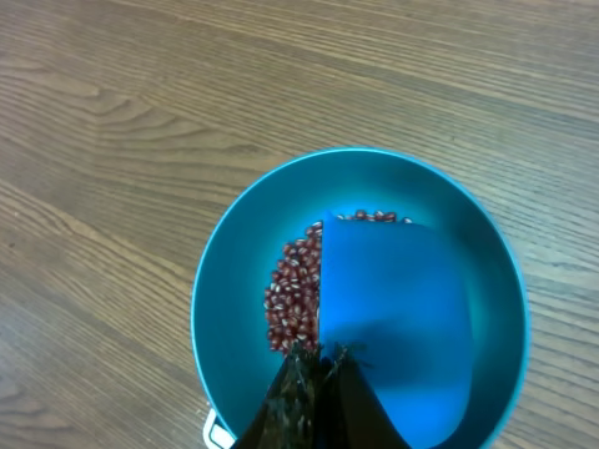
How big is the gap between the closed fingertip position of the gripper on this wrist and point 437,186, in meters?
0.131

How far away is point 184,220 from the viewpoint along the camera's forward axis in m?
0.353

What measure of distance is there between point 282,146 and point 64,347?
0.869 feet

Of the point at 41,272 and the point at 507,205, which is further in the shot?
the point at 41,272

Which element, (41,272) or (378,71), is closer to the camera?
(378,71)

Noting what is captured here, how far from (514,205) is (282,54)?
223 millimetres

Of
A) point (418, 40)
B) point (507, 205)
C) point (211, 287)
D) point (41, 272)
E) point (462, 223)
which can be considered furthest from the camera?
point (41, 272)

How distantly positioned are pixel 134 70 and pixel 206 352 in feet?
0.977

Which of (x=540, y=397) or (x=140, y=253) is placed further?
(x=140, y=253)

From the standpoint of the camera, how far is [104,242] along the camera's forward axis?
0.378 m

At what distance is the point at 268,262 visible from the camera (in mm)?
266

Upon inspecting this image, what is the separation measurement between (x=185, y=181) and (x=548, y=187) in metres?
0.285

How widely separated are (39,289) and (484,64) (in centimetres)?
43.3

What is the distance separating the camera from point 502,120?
0.910ft

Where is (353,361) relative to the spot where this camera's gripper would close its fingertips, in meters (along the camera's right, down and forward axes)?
(0.004, -0.006, -0.012)

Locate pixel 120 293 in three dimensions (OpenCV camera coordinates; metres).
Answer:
(-0.155, 0.060, 0.364)

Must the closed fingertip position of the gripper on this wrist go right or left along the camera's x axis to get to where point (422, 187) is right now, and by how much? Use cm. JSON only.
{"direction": "right", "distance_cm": 5.8}

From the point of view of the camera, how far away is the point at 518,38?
28.2 cm

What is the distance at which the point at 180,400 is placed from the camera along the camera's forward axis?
13.00 inches

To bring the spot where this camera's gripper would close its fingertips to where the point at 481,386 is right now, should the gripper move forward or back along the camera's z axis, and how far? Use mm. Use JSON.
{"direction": "forward", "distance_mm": 99}

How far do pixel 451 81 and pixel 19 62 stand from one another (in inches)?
17.47

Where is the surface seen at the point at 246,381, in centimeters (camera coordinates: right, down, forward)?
(-3.0, 8.9, 23.3)

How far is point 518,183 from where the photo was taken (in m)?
0.268

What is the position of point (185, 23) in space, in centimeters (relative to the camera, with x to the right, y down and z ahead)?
(-10.6, -18.9, 38.5)

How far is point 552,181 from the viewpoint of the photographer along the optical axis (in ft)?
0.856

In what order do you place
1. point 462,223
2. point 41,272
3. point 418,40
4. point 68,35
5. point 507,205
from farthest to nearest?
point 68,35 → point 41,272 → point 418,40 → point 507,205 → point 462,223

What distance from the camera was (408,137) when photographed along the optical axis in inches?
11.76
